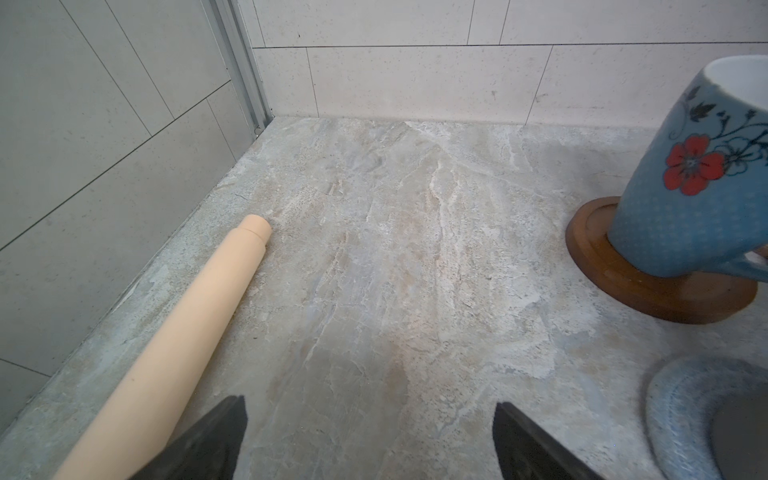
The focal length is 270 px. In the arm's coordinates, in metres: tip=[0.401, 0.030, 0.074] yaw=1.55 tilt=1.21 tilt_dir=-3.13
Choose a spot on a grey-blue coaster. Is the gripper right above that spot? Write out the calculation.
Grey-blue coaster: at (689, 389)
Where the gripper would land: (377, 450)
Offset right in the image ≈ 0.174 m
Offset up in the image ≈ 0.023 m
Image right, in the arm's axes = (cos(yaw), sin(yaw)) = (cos(1.55), sin(1.55)) = (0.021, 1.000)
Image up, in the arm's axes = (-sin(yaw), cos(yaw)) = (-1.000, 0.021)
Move = offset right × image right + offset up × image up = 0.174 × (0.021, 1.000) + 0.023 × (-1.000, 0.021) = (-0.019, 0.174) m
New position = tip + move = (0.401, 0.030) + (-0.019, 0.174) = (0.382, 0.204) m
Length of the move = √((-0.019)² + 0.174²) = 0.175 m
Lined up (within 0.02 m)? 0.175 ≥ 0.02, so no
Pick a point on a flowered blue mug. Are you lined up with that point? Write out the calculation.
Flowered blue mug: at (692, 212)
Where the gripper would land: (377, 450)
Offset right in the image ≈ 0.180 m
Offset up in the image ≈ 0.091 m
Image right, in the arm's axes = (cos(yaw), sin(yaw)) = (cos(1.55), sin(1.55)) = (0.021, 1.000)
Image up, in the arm's axes = (-sin(yaw), cos(yaw)) = (-1.000, 0.021)
Move = offset right × image right + offset up × image up = 0.180 × (0.021, 1.000) + 0.091 × (-1.000, 0.021) = (-0.087, 0.182) m
New position = tip + move = (0.401, 0.030) + (-0.087, 0.182) = (0.314, 0.212) m
Length of the move = √((-0.087)² + 0.182²) = 0.202 m
Lined up (within 0.02 m)? 0.202 ≥ 0.02, so no
